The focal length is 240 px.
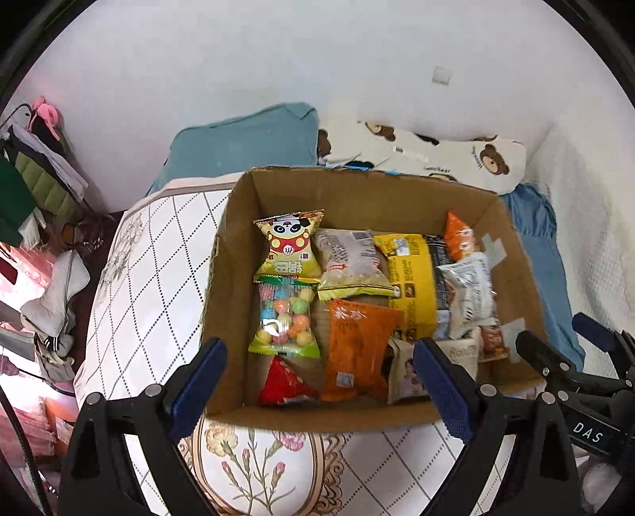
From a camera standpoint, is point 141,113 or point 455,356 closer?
point 455,356

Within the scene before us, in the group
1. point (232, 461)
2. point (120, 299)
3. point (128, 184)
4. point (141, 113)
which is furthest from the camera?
point (128, 184)

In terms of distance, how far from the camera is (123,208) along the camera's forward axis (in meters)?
1.29

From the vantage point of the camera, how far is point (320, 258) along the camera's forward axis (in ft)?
0.87

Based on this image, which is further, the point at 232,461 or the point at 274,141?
the point at 274,141

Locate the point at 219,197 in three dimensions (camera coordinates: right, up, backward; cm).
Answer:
(-14.2, 10.4, -33.2)

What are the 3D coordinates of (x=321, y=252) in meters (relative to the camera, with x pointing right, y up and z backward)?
(0.006, 0.018, -0.266)

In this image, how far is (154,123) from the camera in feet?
2.68

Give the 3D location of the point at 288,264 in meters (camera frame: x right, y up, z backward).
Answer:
(-0.029, 0.005, -0.259)

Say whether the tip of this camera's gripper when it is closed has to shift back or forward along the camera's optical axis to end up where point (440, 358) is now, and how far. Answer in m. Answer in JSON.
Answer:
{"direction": "back", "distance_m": 0.046}

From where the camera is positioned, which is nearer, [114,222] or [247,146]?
[247,146]

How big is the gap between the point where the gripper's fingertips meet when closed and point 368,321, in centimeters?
11.2

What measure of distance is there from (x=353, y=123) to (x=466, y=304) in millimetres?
907

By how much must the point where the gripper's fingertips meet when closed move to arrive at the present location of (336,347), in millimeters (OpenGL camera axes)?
(20, -40, -95)

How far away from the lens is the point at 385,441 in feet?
0.67

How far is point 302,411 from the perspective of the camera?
0.20m

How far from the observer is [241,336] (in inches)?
8.78

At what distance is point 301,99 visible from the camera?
2.669ft

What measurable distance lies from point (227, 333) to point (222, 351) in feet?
0.34

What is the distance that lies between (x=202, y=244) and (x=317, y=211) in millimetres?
157

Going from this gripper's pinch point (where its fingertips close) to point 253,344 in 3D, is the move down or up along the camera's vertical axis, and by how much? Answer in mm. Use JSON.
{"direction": "down", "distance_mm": 41}

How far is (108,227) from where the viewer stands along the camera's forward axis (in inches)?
49.67

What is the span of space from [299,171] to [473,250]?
21.7cm

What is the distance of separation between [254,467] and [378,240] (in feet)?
0.98

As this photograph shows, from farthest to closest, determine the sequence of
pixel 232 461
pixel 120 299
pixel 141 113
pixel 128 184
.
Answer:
pixel 128 184 → pixel 141 113 → pixel 120 299 → pixel 232 461

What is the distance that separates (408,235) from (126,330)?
387 mm

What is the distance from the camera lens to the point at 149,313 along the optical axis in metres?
0.26
